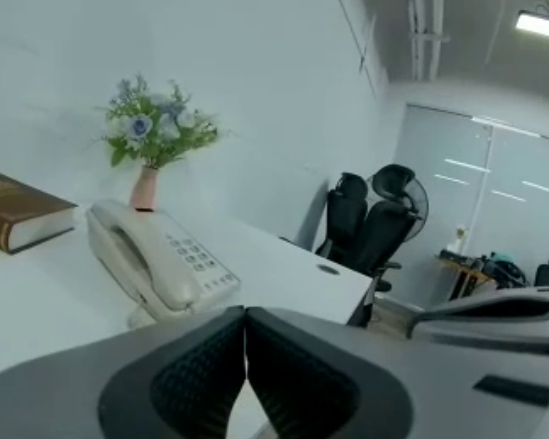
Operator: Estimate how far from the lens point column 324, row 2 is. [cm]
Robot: Depth: 113.8cm.
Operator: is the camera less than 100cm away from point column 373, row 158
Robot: No.
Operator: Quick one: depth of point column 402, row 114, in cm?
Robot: I'd say 303.2cm.
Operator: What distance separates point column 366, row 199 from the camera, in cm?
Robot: Its depth is about 172.3cm.
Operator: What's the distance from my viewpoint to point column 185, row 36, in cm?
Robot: Depth: 58.5cm.
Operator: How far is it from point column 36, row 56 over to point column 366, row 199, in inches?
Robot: ~70.8in
